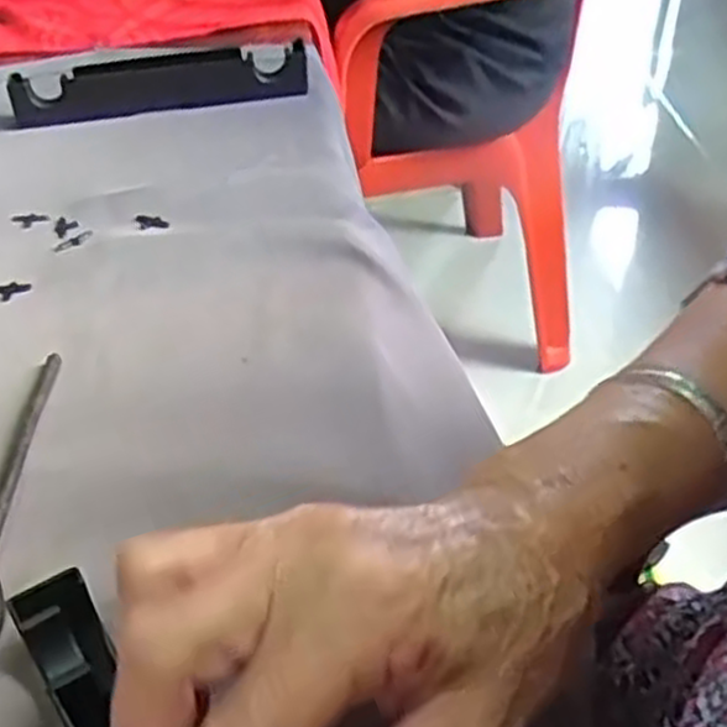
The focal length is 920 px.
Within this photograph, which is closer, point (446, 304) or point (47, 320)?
point (47, 320)

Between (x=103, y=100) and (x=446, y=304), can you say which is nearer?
(x=103, y=100)

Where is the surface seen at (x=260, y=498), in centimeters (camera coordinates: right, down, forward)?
(-3.9, 5.0, 33.6)

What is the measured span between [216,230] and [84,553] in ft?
0.693

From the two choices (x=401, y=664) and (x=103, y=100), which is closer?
(x=401, y=664)

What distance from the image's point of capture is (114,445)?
1.196 ft

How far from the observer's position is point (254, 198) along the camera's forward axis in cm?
50.8

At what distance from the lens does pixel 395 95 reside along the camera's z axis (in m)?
0.942

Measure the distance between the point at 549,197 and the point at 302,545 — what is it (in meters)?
0.974

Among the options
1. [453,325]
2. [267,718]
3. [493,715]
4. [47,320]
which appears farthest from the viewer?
[453,325]

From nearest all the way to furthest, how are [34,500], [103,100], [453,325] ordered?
1. [34,500]
2. [103,100]
3. [453,325]

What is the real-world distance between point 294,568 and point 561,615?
6.8 cm

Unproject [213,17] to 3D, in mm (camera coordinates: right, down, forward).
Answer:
(-124, -282, 757)

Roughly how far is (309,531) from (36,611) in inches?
3.96

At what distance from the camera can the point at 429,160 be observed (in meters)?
1.014

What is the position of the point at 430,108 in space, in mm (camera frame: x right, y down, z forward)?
(64, -252, 935)

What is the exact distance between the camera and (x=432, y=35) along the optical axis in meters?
0.923

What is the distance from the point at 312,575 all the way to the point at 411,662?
3.0 centimetres

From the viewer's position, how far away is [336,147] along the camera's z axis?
1.905 ft

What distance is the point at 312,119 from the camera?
62.6 cm

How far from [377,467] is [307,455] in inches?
1.16

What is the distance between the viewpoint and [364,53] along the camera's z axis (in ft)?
2.899

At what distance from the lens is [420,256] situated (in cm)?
151.6
